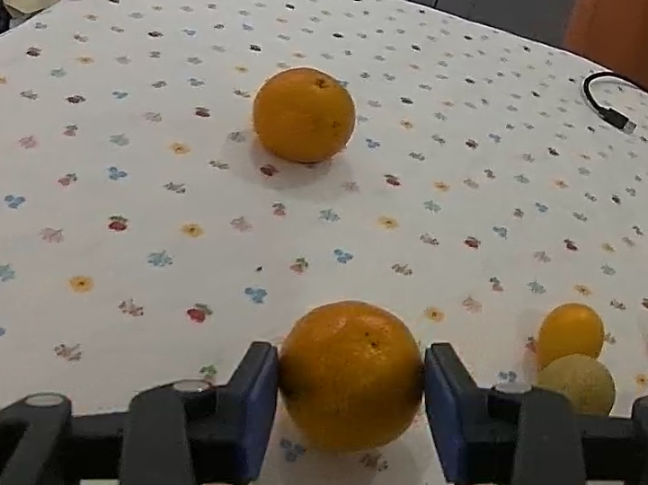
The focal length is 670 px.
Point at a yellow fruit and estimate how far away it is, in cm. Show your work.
Location: (349, 356)
Edges: (350, 302), (350, 450)
Size in pixels = 450 − 302 = 148 px
Actual size ≈ 3.4 cm
Depth = focal length × actual size / size in pixels = 670 × 3.4 / 148 = 15.4 cm
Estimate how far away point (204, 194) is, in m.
0.24
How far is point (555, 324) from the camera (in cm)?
22.2
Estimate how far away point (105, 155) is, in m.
0.24
